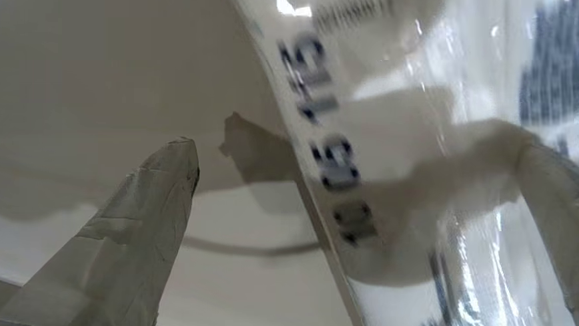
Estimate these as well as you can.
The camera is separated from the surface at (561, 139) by 129 mm.
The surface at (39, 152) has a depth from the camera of 169 mm.
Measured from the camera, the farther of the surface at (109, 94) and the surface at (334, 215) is the surface at (109, 94).
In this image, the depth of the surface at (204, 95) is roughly 154 mm.
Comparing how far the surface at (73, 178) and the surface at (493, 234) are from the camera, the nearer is the surface at (493, 234).
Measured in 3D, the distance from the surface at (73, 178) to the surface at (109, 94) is 41 mm.
